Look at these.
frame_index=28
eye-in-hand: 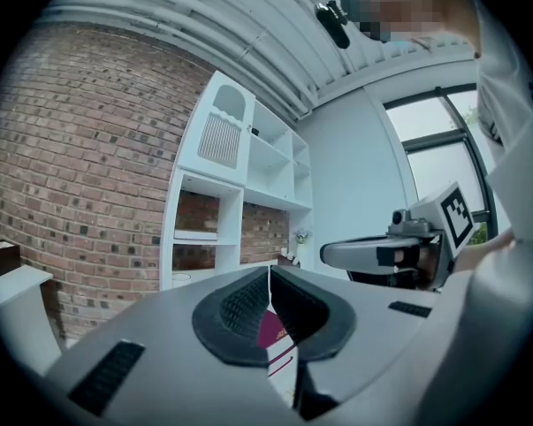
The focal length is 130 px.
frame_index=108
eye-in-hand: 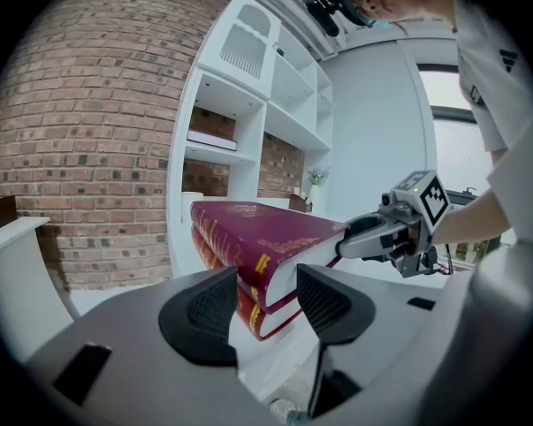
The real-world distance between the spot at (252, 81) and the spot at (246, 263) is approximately 0.58 m.
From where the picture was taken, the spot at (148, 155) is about 0.44 m away.
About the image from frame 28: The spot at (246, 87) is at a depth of 1.07 m.
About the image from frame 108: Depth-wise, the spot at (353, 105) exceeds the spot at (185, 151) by 0.44 m.
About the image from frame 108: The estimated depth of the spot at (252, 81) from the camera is 0.35 m.
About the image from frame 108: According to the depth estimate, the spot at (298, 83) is 0.59 m from the camera.
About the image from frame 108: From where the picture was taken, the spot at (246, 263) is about 0.10 m away.
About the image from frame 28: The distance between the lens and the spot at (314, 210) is 1.13 m.
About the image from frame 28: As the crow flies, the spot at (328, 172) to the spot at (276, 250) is 0.92 m.
